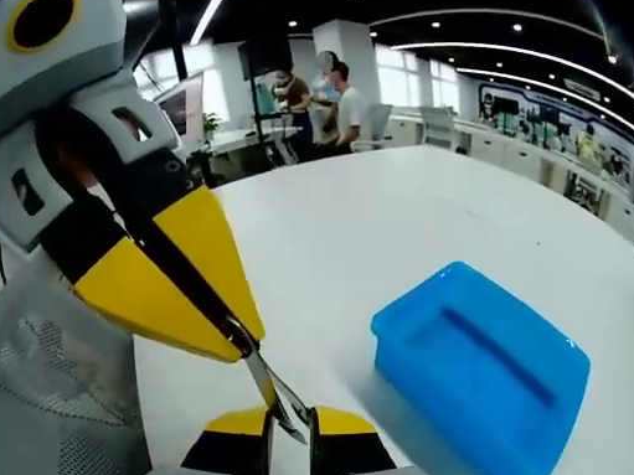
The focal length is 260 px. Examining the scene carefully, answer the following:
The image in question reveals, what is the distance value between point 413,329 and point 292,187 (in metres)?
0.453

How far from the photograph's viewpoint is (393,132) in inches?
113.00

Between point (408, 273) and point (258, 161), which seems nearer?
point (408, 273)

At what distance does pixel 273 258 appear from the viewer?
0.345 metres

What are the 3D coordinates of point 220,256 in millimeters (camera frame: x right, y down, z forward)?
(-25, 4, 65)

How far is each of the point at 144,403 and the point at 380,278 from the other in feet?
0.912

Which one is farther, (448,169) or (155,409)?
(448,169)

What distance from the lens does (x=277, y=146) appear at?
2198 mm

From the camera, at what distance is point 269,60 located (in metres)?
1.532

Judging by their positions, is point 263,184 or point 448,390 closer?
point 448,390

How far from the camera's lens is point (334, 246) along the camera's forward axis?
360mm

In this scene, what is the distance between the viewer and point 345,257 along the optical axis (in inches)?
13.19

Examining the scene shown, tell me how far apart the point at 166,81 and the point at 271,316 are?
13.976 ft

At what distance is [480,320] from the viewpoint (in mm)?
201

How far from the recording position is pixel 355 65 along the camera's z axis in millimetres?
3192

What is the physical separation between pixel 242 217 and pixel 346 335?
1.074ft

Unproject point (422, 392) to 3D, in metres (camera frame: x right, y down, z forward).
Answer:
(0.073, 0.099, 0.142)
